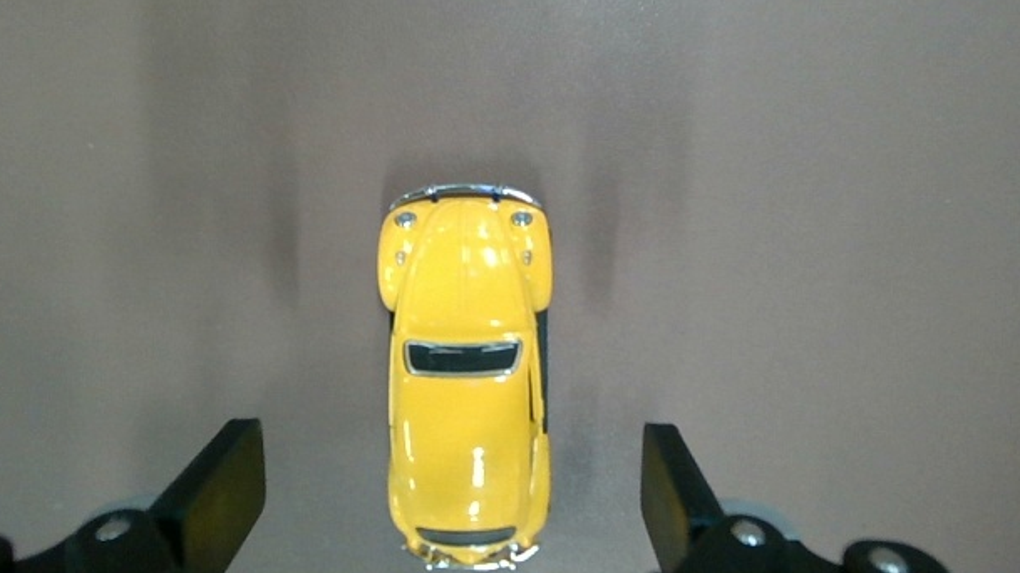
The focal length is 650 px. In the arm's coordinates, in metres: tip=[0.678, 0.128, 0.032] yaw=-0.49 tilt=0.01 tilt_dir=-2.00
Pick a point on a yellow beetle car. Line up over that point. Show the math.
Yellow beetle car: pixel (464, 376)
Where the gripper would land: (458, 437)
Error right in the picture ≈ 0.002 m
Error up in the picture ≈ 0.017 m
Picture right, in the arm's axes = (cos(yaw), sin(yaw)) = (cos(-0.49), sin(-0.49)) = (0.882, -0.471)
Picture up, in the arm's axes = (-sin(yaw), cos(yaw)) = (0.471, 0.882)
Move = error right × picture right + error up × picture up = 0.002 × (0.882, -0.471) + 0.017 × (0.471, 0.882) = (0.010, 0.014) m
Target = tip + move = (0.678, 0.128) + (0.010, 0.014) = (0.688, 0.142) m
Length of the move = √(0.010² + 0.014²) = 0.017 m
Lined up before the move (within 0.02 m)? 0.017 < 0.02, so yes
